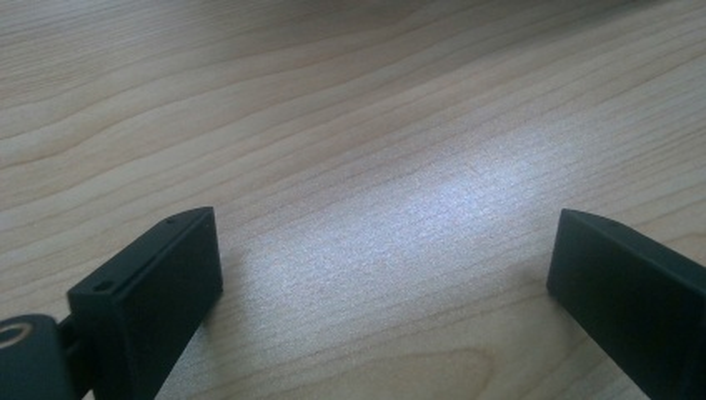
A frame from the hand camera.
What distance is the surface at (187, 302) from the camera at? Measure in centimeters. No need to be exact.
8cm.

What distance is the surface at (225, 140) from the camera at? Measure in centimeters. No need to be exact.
16cm.

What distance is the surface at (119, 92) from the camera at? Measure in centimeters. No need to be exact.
17cm.

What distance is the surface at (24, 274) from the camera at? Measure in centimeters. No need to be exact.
13cm.

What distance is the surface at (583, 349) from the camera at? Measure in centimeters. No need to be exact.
10cm.

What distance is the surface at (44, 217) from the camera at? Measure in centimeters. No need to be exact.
14cm.

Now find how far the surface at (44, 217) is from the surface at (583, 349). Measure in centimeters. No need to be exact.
20cm.

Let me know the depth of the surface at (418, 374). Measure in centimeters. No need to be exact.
11cm.

